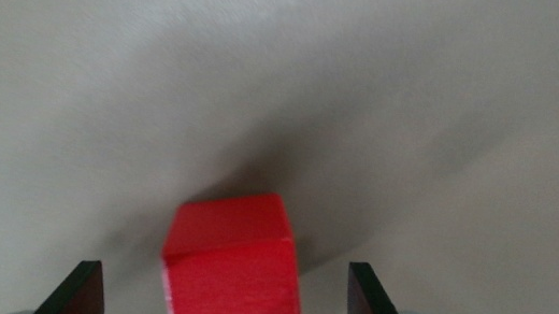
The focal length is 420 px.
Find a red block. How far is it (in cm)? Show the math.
Location: (229, 250)
Edges: (164, 286), (296, 271)
Size in the image = √((296 − 164)² + (286 − 271)²) = 133 px
Actual size ≈ 4.9 cm
Depth = focal length × actual size ÷ size in the image = 420 × 4.9 ÷ 133 = 15.5 cm
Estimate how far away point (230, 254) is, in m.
0.151
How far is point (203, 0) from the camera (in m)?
0.181
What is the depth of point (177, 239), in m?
0.160
